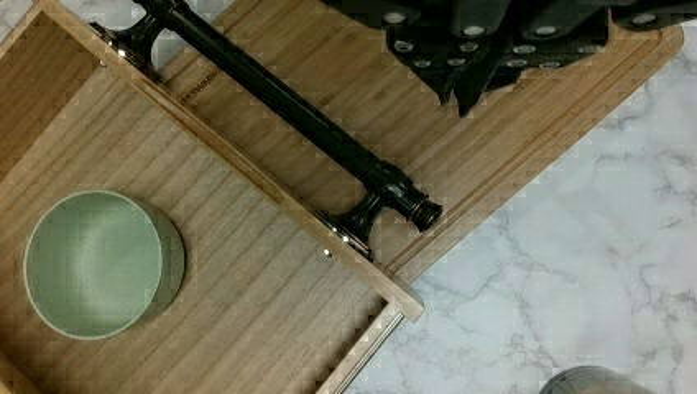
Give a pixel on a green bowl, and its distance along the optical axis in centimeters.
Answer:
(96,265), 42.4 centimeters

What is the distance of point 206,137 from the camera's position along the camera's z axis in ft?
1.190

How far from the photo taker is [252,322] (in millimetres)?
418

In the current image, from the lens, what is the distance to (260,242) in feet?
1.384

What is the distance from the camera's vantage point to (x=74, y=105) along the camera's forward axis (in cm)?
45.0

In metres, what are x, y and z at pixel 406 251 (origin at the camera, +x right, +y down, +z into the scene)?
(0.042, 0.051, 0.424)

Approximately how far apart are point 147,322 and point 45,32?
244mm

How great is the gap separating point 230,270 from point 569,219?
28.9 cm

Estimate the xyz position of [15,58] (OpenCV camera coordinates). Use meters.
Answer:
(-0.262, -0.103, 0.390)

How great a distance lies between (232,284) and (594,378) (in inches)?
11.85

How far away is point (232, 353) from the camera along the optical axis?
417 millimetres

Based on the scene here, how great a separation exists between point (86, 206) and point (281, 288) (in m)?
0.169

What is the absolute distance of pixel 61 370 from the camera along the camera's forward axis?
42.9 cm

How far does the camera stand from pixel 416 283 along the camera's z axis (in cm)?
44.0

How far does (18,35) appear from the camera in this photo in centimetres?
38.2
